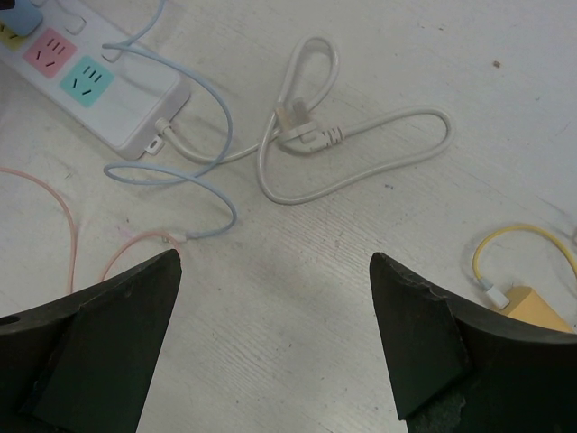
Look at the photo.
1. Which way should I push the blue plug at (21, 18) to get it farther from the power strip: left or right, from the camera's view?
left
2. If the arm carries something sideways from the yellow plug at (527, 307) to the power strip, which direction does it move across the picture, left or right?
left
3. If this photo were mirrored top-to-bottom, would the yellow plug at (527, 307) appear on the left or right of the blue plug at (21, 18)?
right
